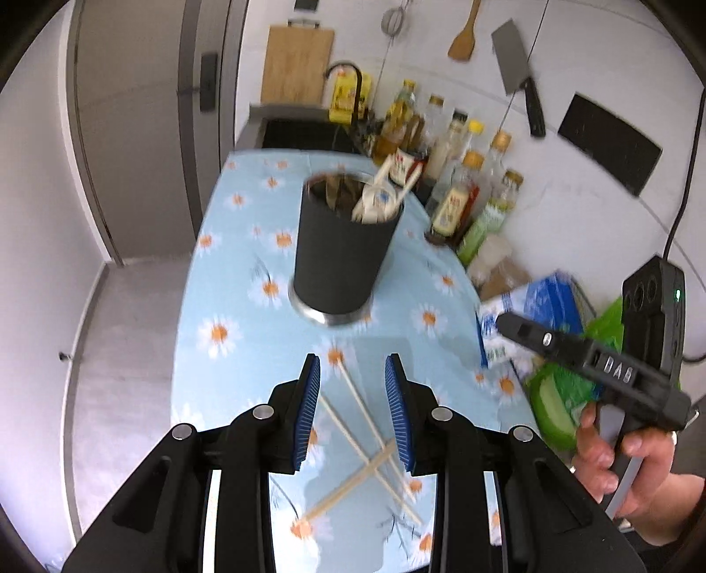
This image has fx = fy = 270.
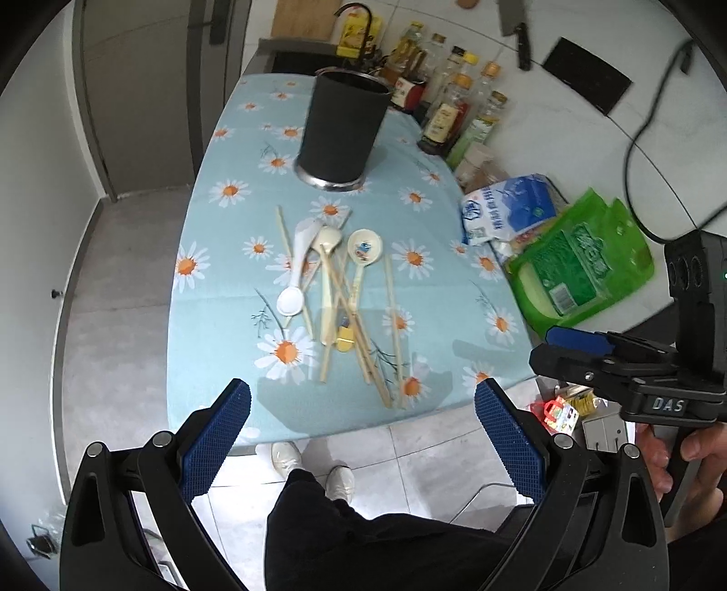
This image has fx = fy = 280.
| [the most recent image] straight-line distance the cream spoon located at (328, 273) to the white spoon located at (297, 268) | 35 millimeters. |
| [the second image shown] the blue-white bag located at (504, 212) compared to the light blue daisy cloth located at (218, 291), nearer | The light blue daisy cloth. |
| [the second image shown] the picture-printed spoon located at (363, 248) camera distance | 351 millimeters. |
